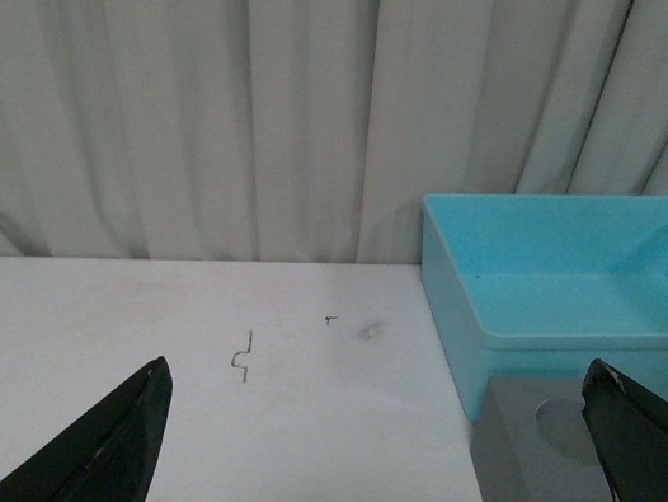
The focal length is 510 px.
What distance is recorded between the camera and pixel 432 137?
0.53 m

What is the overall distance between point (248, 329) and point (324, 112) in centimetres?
23.3

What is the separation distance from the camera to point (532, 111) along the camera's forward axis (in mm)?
525

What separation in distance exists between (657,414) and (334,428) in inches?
13.92

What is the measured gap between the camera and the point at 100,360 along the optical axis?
0.47 metres

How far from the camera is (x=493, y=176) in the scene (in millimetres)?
565

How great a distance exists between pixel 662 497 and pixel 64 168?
1.916 feet

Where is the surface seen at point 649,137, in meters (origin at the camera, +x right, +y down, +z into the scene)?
(0.329, -0.118, 0.534)

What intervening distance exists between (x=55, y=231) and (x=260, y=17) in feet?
1.17

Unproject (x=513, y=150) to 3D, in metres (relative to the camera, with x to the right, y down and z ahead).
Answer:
(0.193, -0.108, 0.549)

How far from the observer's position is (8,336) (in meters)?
0.50

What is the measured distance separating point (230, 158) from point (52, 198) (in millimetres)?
212

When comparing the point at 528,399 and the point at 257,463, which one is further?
the point at 257,463

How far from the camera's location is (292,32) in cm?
46.2

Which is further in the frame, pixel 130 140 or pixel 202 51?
pixel 130 140

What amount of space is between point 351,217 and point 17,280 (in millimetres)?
397

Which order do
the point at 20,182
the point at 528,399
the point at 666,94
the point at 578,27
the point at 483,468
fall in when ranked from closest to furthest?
1. the point at 528,399
2. the point at 483,468
3. the point at 578,27
4. the point at 666,94
5. the point at 20,182

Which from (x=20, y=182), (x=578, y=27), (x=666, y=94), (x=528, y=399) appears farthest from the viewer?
(x=20, y=182)

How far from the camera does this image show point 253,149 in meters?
0.54

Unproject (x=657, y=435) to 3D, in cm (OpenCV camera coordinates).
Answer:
(5.2, 2.9, 8.1)

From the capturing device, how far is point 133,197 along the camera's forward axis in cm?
57.1

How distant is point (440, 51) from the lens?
47.3cm

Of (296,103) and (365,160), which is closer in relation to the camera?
(296,103)
